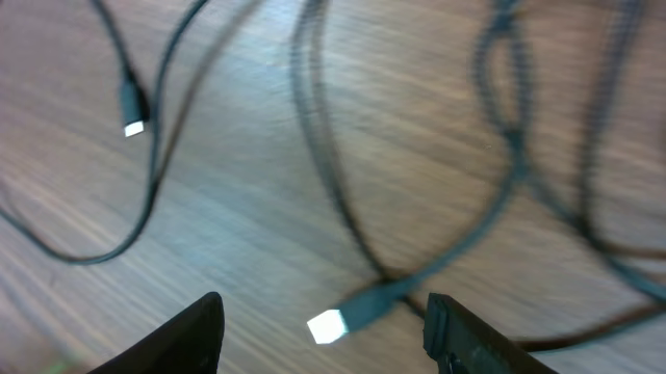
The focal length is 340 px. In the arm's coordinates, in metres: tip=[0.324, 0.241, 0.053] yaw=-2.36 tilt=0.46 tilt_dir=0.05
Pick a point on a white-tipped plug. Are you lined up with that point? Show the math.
White-tipped plug: at (327, 325)
Spot straight below the gripper: (378, 245)
Error right in the image ≈ -0.025 m
Error up in the image ≈ -0.044 m
Image right, in the arm's axes = (cos(yaw), sin(yaw)) = (cos(-2.36), sin(-2.36)) = (-0.710, -0.704)
Image up, in the arm's axes = (-sin(yaw), cos(yaw)) = (0.704, -0.710)
Move = error right * image right + error up * image up = -0.025 * (-0.710, -0.704) + (-0.044) * (0.704, -0.710) = (-0.013, 0.049) m
Target = tip + move = (0.324, 0.241) + (-0.013, 0.049) = (0.311, 0.290) m
Distance to move = sqrt((-0.013)^2 + 0.049^2) = 0.051 m
Lined up (within 0.02 m)? 0.051 >= 0.02, so no
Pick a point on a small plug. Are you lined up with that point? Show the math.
Small plug: at (132, 98)
Spot straight below the gripper: (378, 245)
Error right in the image ≈ -0.141 m
Error up in the image ≈ 0.072 m
Image right, in the arm's axes = (cos(yaw), sin(yaw)) = (cos(-2.36), sin(-2.36)) = (-0.710, -0.704)
Image up, in the arm's axes = (-sin(yaw), cos(yaw)) = (0.704, -0.710)
Move = error right * image right + error up * image up = -0.141 * (-0.710, -0.704) + 0.072 * (0.704, -0.710) = (0.151, 0.048) m
Target = tip + move = (0.324, 0.241) + (0.151, 0.048) = (0.475, 0.289) m
Distance to move = sqrt(0.151^2 + 0.048^2) = 0.158 m
Lined up (within 0.02 m)? 0.158 >= 0.02, so no
